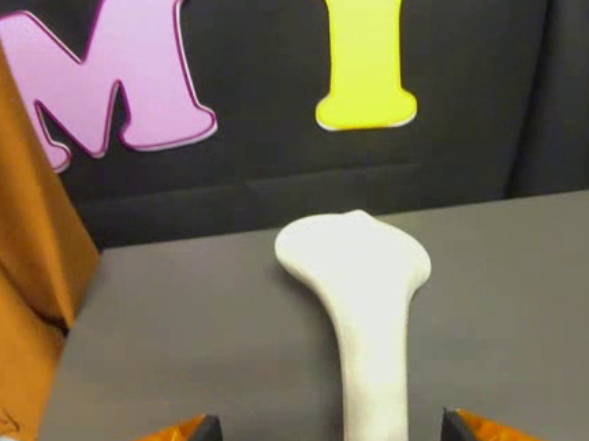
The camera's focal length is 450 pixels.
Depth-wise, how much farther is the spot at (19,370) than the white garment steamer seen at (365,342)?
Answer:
About 6.2 cm.
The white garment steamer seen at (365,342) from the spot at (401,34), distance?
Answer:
About 58.2 cm.
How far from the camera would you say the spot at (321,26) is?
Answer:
About 60.6 cm.
